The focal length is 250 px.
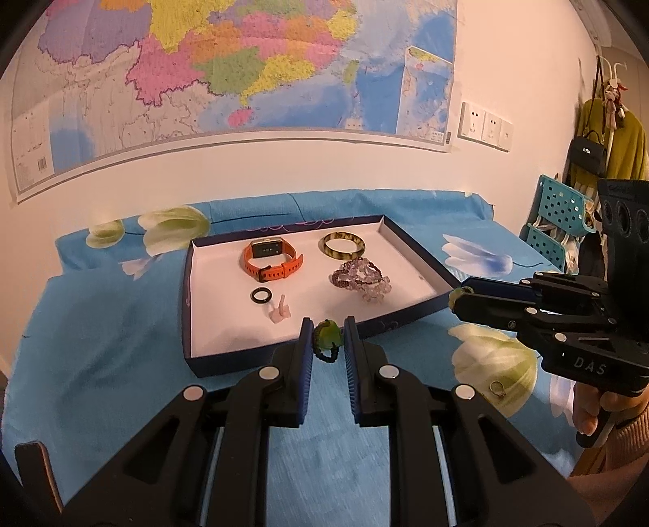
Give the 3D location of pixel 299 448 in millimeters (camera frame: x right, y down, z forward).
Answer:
(-19, 135, 142)

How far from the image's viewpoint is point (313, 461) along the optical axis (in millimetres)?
134

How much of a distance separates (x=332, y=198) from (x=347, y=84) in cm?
20.1

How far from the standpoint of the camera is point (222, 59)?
9.57 inches

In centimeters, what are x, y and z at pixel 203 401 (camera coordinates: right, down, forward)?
(-3.8, 4.4, 6.2)

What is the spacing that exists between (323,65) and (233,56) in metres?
0.139

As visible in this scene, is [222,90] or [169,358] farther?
[222,90]

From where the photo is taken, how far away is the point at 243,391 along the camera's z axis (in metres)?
0.069

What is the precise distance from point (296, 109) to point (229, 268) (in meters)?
0.256

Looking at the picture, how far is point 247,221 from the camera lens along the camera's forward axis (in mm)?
378

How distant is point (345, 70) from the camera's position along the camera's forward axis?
312 millimetres

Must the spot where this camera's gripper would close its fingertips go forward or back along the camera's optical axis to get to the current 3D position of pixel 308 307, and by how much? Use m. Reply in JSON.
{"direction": "forward", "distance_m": 0.129}

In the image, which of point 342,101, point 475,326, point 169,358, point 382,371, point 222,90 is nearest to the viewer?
point 382,371

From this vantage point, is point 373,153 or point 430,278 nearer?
point 430,278

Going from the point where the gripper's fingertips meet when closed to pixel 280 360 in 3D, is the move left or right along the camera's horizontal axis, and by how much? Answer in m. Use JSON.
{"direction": "left", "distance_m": 0.018}

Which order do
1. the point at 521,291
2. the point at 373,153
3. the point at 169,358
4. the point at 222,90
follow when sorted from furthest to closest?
1. the point at 373,153
2. the point at 222,90
3. the point at 169,358
4. the point at 521,291

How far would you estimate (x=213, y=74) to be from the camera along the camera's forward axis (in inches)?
9.93

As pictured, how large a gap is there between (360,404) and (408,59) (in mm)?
502

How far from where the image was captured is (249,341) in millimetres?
215

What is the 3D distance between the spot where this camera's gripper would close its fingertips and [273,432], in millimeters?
102

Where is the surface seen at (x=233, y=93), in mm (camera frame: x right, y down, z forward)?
(-134, -242, 283)

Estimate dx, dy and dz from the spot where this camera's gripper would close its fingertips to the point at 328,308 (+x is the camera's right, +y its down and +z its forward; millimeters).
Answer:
(3, 15, 131)

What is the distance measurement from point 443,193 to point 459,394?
542 mm

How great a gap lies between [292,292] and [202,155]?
248mm

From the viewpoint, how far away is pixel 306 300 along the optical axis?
0.267 m

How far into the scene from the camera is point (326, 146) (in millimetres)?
385

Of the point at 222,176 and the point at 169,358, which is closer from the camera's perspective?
the point at 169,358
